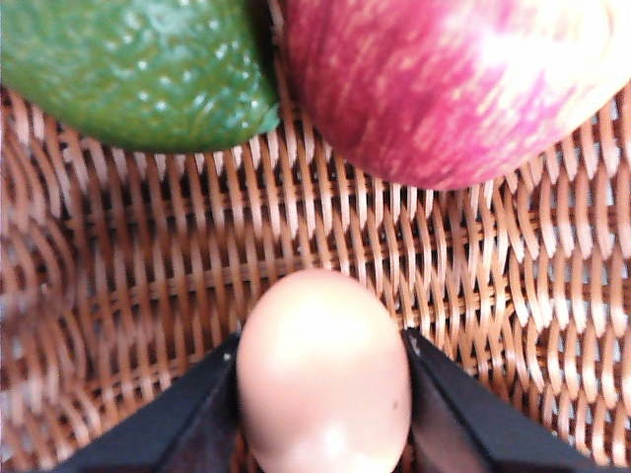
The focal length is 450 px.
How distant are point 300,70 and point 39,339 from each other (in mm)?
91

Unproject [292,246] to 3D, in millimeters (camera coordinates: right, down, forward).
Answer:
(-11, 3, 135)

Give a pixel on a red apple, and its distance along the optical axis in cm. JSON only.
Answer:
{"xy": [454, 79], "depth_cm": 6.8}

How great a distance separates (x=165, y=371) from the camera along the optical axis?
0.429ft

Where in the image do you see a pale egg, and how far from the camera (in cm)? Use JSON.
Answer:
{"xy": [324, 393], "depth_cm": 9.2}

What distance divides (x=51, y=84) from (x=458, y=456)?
0.10 meters

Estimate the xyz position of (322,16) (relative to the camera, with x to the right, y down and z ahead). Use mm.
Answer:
(-1, -37, 75)

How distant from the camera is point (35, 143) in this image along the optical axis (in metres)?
0.12

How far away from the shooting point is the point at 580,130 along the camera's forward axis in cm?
12.0

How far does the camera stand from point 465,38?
0.07 metres

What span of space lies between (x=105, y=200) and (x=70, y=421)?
59 mm

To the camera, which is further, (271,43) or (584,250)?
(584,250)

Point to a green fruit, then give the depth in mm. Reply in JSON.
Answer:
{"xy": [138, 68], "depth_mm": 79}

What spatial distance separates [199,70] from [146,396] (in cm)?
9.5

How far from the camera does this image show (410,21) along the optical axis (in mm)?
66

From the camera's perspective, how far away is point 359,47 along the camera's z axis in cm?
7.2

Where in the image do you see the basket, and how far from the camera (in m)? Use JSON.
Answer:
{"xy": [394, 236], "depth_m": 0.139}

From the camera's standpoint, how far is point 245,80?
0.09m

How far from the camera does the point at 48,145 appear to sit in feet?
0.39

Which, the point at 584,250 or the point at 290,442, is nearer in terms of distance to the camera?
the point at 290,442
